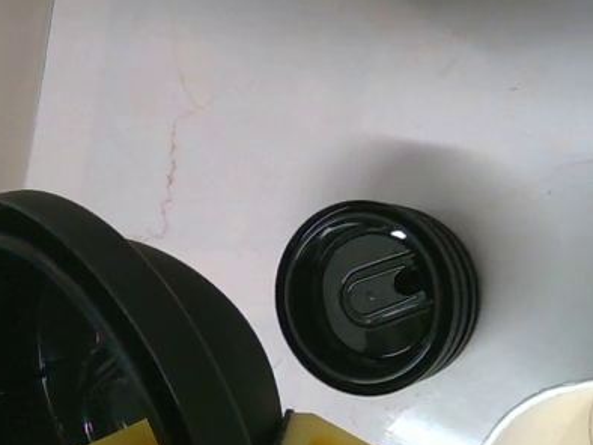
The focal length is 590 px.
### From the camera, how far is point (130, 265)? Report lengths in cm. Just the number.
7.0

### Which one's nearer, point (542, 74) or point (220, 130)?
point (542, 74)

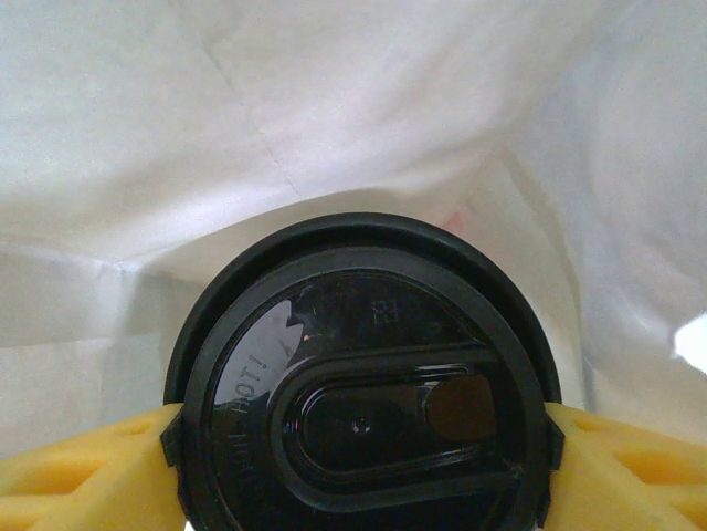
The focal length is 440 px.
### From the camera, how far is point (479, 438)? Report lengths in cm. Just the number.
8.3

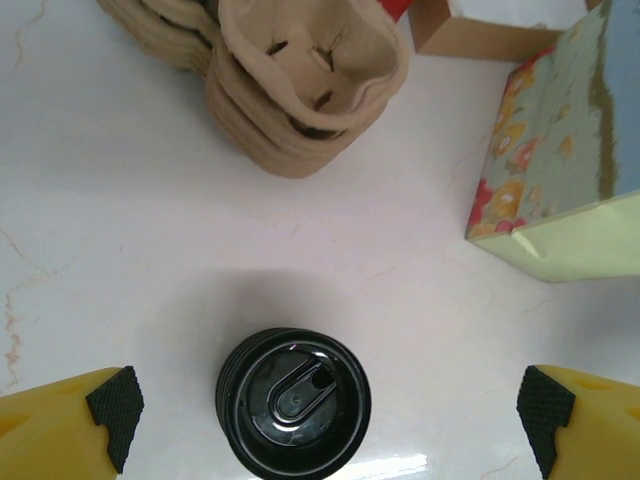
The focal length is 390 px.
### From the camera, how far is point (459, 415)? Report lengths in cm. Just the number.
34.6

